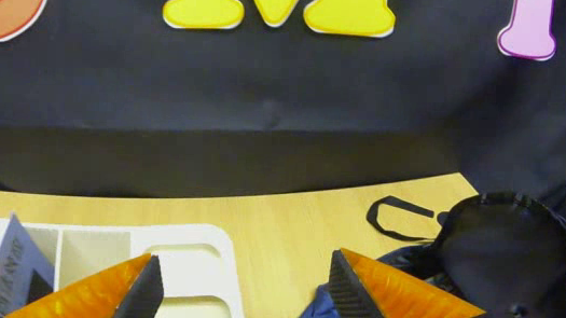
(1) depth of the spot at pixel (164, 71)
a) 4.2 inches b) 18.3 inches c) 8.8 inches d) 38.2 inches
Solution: b
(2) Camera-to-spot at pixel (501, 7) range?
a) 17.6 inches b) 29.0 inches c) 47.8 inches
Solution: a
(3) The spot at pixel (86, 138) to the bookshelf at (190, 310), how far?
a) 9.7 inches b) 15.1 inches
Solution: b
